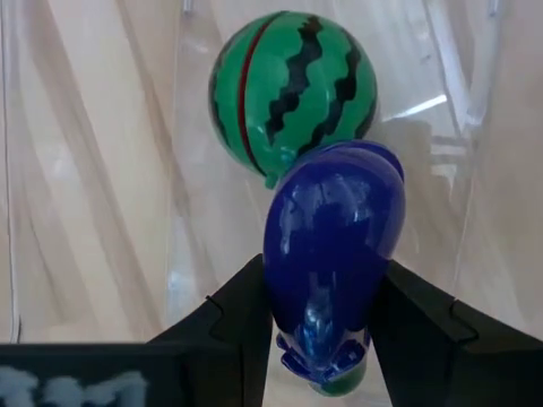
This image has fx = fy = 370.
* **point (442, 228) distance from viewpoint:** 6.4 inches
* **camera range to point (172, 237):** 8.1 inches
* **point (325, 267) camera range:** 3.0 inches
